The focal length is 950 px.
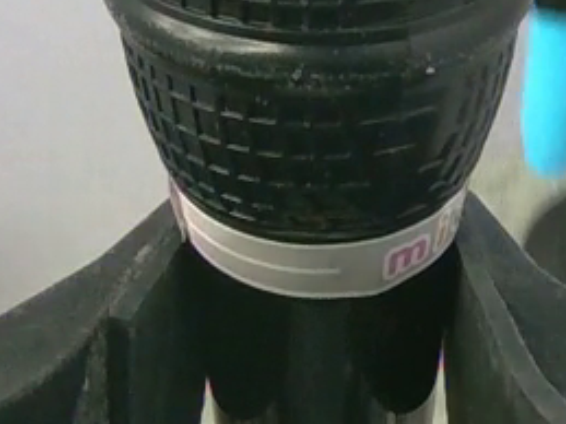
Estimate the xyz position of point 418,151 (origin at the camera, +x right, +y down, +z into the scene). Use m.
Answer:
(0.014, -0.006, 0.097)

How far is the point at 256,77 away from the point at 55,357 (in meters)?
0.030

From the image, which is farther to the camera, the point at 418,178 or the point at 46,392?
the point at 418,178

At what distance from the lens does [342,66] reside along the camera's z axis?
0.088m

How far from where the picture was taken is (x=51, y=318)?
9.6cm

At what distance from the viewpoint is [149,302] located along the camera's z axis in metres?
0.101

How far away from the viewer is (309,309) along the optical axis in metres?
0.112

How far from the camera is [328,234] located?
0.104 metres

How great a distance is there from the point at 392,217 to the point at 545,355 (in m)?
0.027

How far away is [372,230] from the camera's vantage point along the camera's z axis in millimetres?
104

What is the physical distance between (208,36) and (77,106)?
47.6 centimetres

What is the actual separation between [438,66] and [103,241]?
585 mm

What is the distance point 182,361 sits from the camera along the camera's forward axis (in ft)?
0.385

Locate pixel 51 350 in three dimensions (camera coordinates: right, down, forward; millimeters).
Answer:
(-20, 12, 86)

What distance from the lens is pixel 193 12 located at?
0.088 metres

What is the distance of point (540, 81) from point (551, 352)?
0.320 metres

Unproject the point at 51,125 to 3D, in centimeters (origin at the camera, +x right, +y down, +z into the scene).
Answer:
(-13.3, -5.1, 55.8)

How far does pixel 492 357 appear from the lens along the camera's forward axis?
0.273 feet

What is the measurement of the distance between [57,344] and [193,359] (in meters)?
0.037
